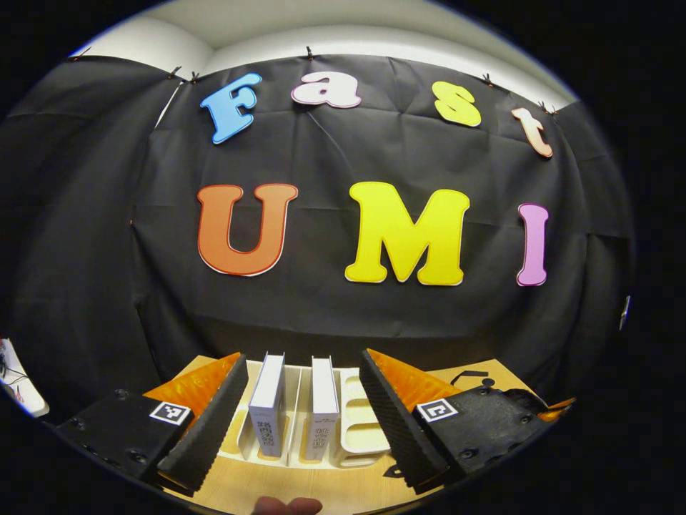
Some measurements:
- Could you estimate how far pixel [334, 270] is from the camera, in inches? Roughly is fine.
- 22 inches
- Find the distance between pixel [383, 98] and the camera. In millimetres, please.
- 506 millimetres
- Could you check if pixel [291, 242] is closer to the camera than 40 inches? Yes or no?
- yes
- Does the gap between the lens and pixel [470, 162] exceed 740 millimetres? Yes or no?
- no
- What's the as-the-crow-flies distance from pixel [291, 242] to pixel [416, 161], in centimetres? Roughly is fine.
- 40 centimetres
